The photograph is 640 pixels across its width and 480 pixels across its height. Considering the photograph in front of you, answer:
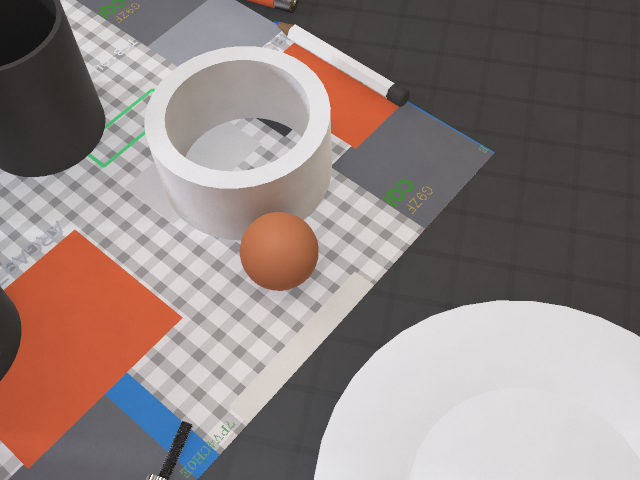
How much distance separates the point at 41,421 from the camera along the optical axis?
1.218 ft

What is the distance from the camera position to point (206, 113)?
0.451 meters

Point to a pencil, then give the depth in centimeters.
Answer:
(346, 64), 47.5 centimeters

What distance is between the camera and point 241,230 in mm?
413

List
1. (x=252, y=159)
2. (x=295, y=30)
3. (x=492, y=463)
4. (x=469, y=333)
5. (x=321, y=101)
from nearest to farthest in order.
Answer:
(x=492, y=463)
(x=469, y=333)
(x=321, y=101)
(x=252, y=159)
(x=295, y=30)

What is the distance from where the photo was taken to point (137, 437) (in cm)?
36.6

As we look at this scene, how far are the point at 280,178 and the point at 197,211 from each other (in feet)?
0.171

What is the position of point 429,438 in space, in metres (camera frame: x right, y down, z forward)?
(0.050, 0.091, 0.357)

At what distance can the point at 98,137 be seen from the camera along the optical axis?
0.459 meters

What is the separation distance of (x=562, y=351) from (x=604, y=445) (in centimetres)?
4.6

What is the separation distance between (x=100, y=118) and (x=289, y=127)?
0.365 feet

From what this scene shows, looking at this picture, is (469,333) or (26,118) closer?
(469,333)

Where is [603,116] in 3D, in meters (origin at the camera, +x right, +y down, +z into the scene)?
(0.167, -0.073, 0.460)

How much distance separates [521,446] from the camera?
354 mm

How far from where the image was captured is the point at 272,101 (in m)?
0.450

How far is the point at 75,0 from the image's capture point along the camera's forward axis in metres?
0.527

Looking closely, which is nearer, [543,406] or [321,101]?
[543,406]

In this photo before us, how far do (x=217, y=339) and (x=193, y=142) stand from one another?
0.128m
